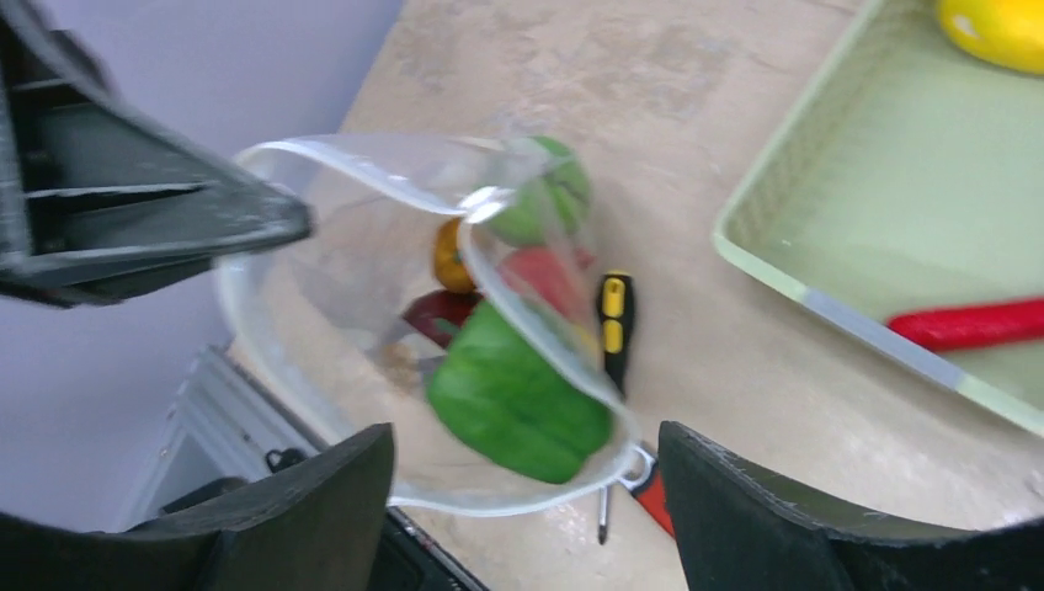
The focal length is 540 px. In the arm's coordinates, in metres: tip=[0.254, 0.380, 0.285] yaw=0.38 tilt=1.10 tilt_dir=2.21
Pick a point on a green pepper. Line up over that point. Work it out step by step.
Green pepper: pixel (516, 413)
Where the gripper would land: (697, 453)
Offset right in the image ≈ -0.037 m
Offset up in the image ≈ 0.014 m
Image right, in the arm's axes = (cos(yaw), sin(yaw)) = (cos(0.38), sin(0.38)) = (0.929, 0.371)
Image up, in the arm's axes = (-sin(yaw), cos(yaw)) = (-0.371, 0.929)
Move = offset right × image right + offset up × image up = -0.037 × (0.929, 0.371) + 0.014 × (-0.371, 0.929) = (-0.040, -0.001) m
Target = tip + move = (0.254, 0.380) + (-0.040, -0.001) = (0.214, 0.379) m
Length of the move = √((-0.040)² + (-0.001)²) = 0.040 m
Lined up before the move (within 0.02 m)? 0.040 ≥ 0.02, so no
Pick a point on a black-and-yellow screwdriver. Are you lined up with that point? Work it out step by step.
Black-and-yellow screwdriver: pixel (618, 310)
Where the gripper would land: (697, 453)
Offset right in the image ≈ -0.041 m
Offset up in the image ≈ 0.102 m
Image right, in the arm's axes = (cos(yaw), sin(yaw)) = (cos(0.38), sin(0.38)) = (0.929, 0.371)
Image up, in the arm's axes = (-sin(yaw), cos(yaw)) = (-0.371, 0.929)
Move = offset right × image right + offset up × image up = -0.041 × (0.929, 0.371) + 0.102 × (-0.371, 0.929) = (-0.076, 0.080) m
Target = tip + move = (0.254, 0.380) + (-0.076, 0.080) = (0.178, 0.460) m
Length of the move = √((-0.076)² + 0.080²) = 0.110 m
Lined up (within 0.02 m)? 0.110 ≥ 0.02, so no
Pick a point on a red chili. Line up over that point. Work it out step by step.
Red chili: pixel (969, 326)
Where the gripper would land: (697, 453)
Offset right in the image ≈ 0.163 m
Offset up in the image ≈ 0.064 m
Image right, in the arm's axes = (cos(yaw), sin(yaw)) = (cos(0.38), sin(0.38)) = (0.929, 0.371)
Image up, in the arm's axes = (-sin(yaw), cos(yaw)) = (-0.371, 0.929)
Move = offset right × image right + offset up × image up = 0.163 × (0.929, 0.371) + 0.064 × (-0.371, 0.929) = (0.128, 0.120) m
Target = tip + move = (0.254, 0.380) + (0.128, 0.120) = (0.382, 0.500) m
Length of the move = √(0.128² + 0.120²) = 0.175 m
Lined up before the move (within 0.02 m)? 0.175 ≥ 0.02, so no
